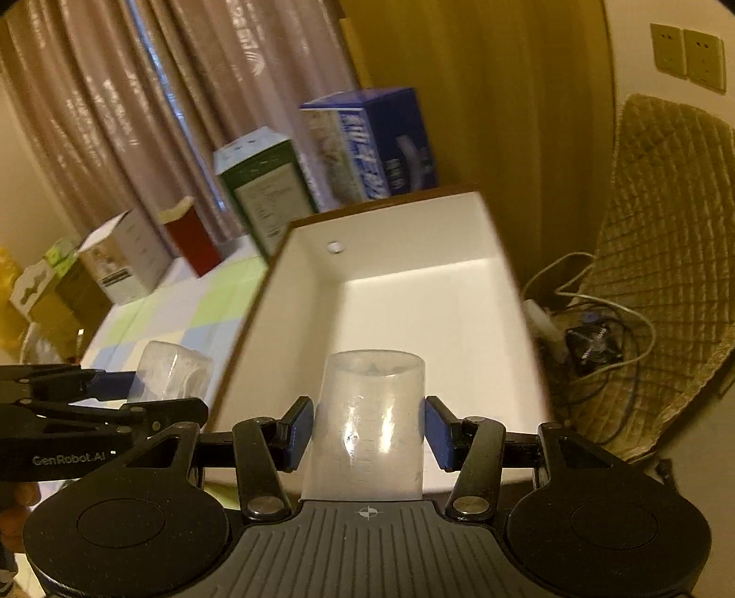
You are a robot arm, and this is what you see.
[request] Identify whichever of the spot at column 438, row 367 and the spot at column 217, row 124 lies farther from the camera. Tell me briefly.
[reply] The spot at column 217, row 124 sits farther back.
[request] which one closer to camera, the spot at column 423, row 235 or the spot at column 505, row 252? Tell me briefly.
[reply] the spot at column 505, row 252
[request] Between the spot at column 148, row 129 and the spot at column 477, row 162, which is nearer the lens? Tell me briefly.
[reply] The spot at column 477, row 162 is in front.
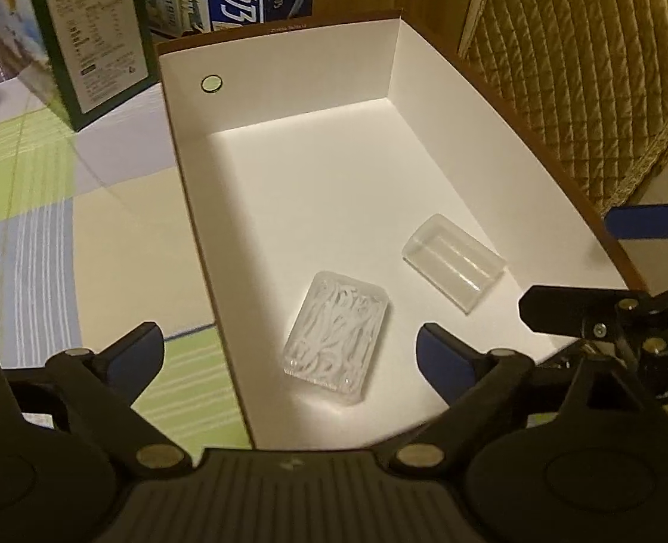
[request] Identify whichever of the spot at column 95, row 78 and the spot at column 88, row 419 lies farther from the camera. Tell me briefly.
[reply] The spot at column 95, row 78 sits farther back.
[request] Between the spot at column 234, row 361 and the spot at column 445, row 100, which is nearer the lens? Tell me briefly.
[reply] The spot at column 234, row 361 is in front.
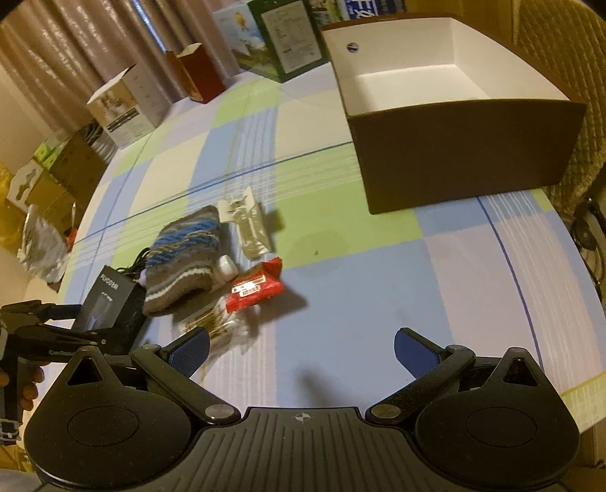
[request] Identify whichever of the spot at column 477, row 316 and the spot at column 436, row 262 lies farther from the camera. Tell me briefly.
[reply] The spot at column 436, row 262 sits farther back.
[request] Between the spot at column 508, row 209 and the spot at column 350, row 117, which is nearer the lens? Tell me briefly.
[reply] The spot at column 350, row 117 is in front.
